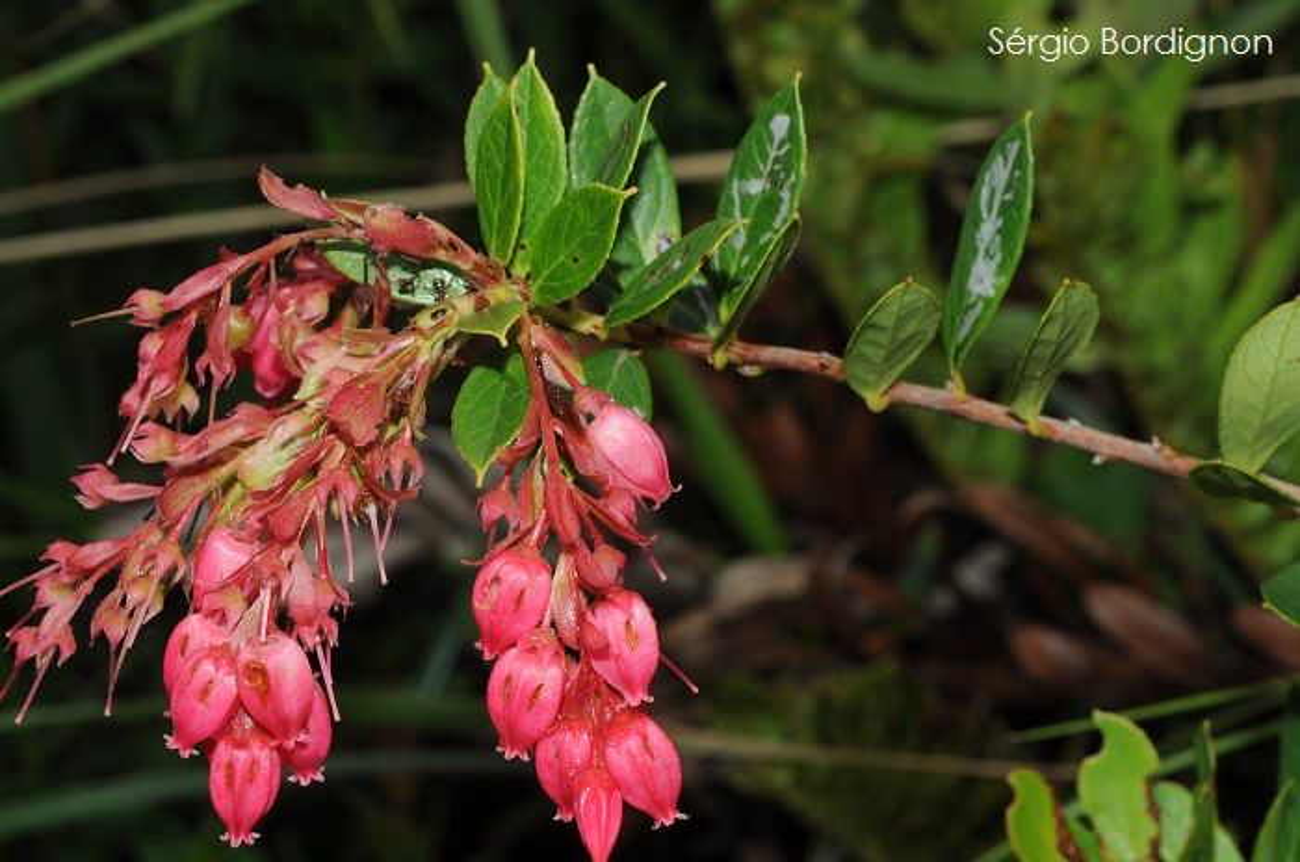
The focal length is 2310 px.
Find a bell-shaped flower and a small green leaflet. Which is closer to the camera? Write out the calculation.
Bell-shaped flower: at (526, 692), depth ≈ 17.1 cm
Small green leaflet: at (988, 242), depth ≈ 19.9 cm
Comparison: 17.1 < 19.9
Answer: bell-shaped flower
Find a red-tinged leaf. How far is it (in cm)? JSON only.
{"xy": [294, 197], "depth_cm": 17.3}
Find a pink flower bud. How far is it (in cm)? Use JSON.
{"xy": [244, 779], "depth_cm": 17.5}
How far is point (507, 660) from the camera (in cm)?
17.2
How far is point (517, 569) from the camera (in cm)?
17.0
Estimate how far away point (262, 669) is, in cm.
16.7
